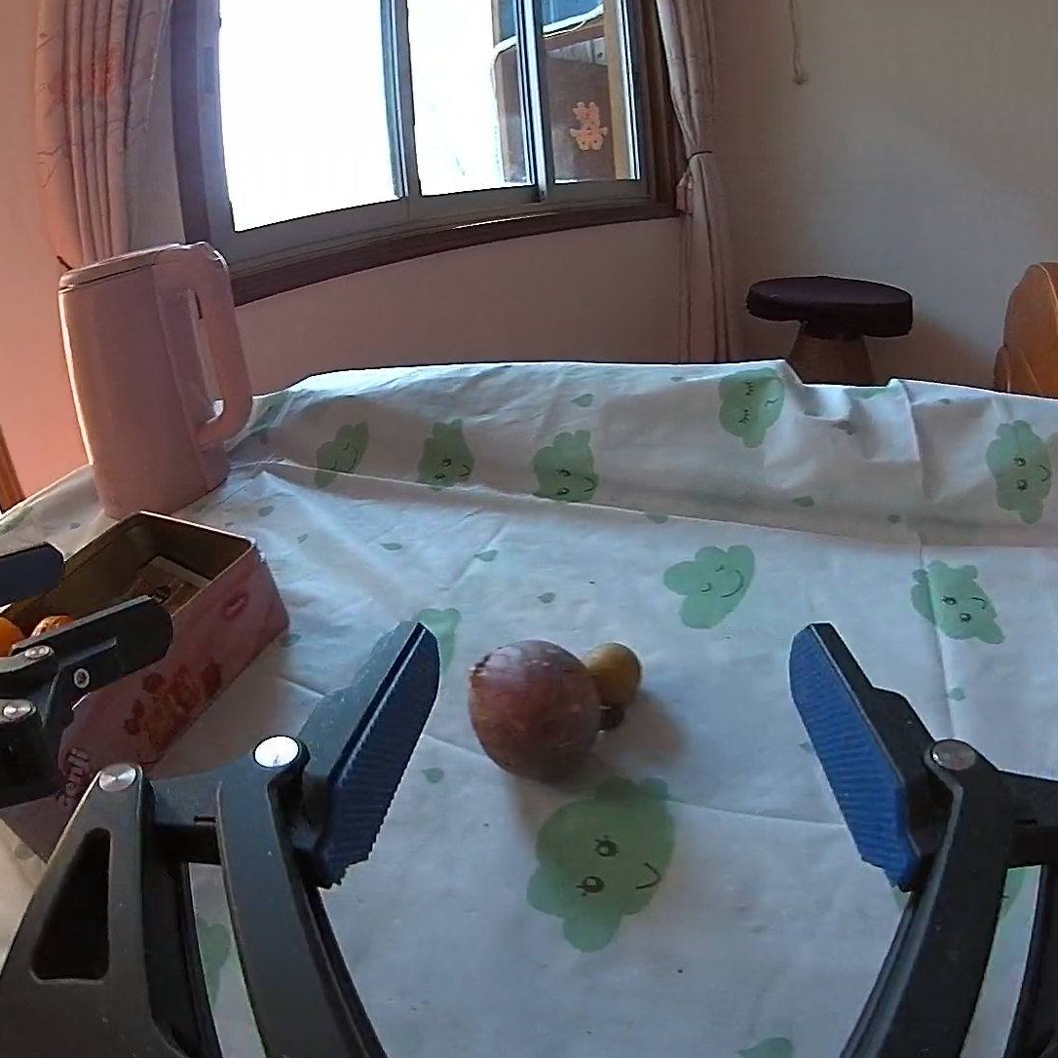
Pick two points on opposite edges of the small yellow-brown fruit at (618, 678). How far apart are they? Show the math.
Physical span ≈ 2.6 cm
Endpoints: (603, 644), (630, 704)
Span in pixels = sqrt((630 - 603)^2 + (704 - 644)^2) = 66 px
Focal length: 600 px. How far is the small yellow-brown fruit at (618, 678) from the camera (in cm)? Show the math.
Depth = focal length * physical span / span in pixels = 600 * 2.6 / 66 = 23.6 cm
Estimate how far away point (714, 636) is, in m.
0.257
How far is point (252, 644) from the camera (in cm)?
25.3
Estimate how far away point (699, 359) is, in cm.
237.6
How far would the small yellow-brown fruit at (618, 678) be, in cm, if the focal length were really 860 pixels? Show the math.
Depth = focal length * physical span / span in pixels = 860 * 2.6 / 66 = 33.9 cm
